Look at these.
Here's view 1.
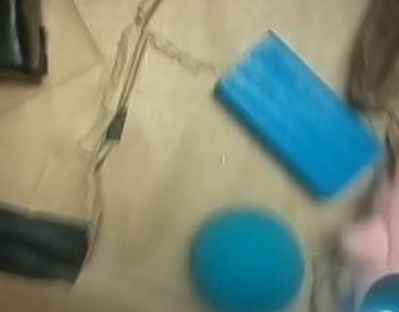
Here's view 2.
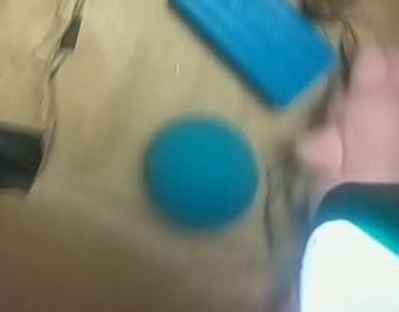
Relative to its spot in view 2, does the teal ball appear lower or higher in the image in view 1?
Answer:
lower
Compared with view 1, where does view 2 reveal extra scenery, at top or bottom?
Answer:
bottom
